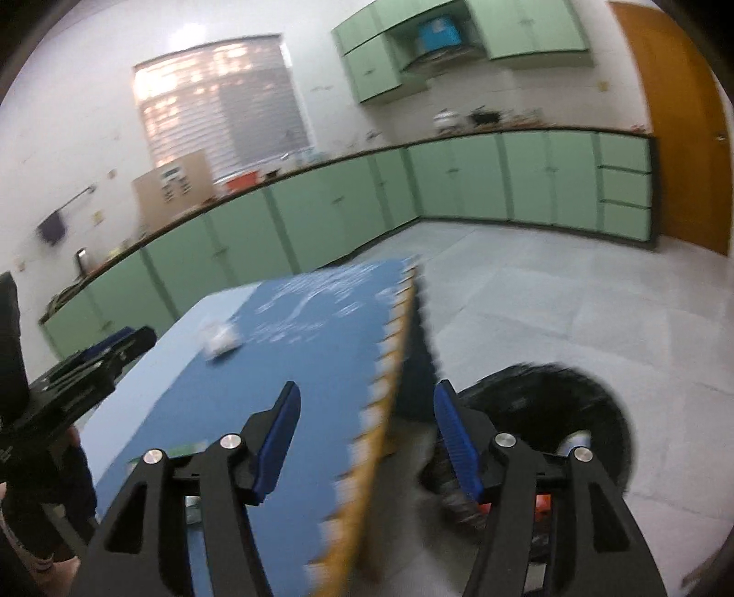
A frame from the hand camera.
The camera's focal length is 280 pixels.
Work out how far point [247, 203] is from the camera's viewpoint. Answer in metres. -> 1.59
Is point [146, 284] in excess of 0.6 metres from the lens? True or false? -> True
what's the gap in depth from point [541, 389] to point [150, 152]
Answer in metres. -> 0.96
